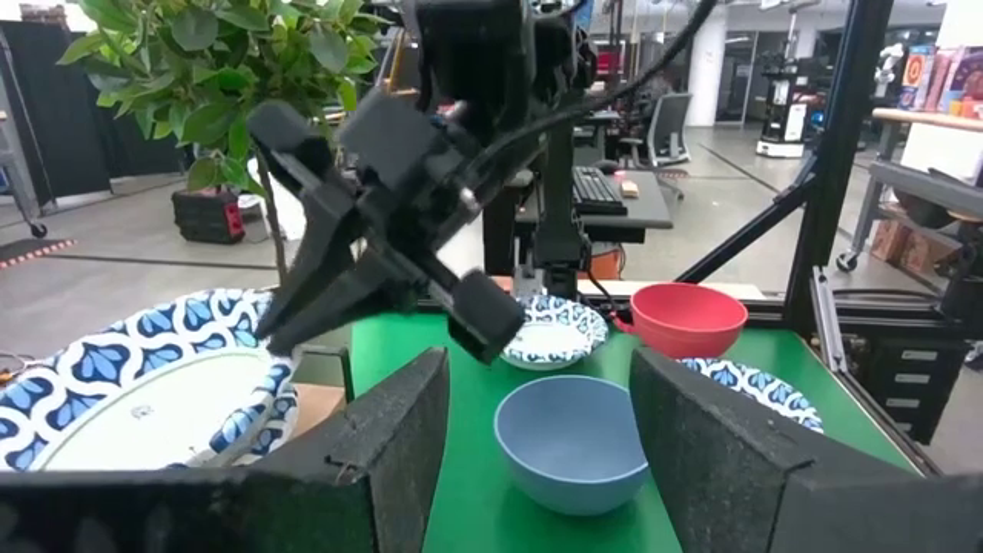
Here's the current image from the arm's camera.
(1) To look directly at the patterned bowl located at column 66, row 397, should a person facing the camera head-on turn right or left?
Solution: Right
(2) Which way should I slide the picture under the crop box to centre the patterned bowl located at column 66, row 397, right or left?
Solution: Right
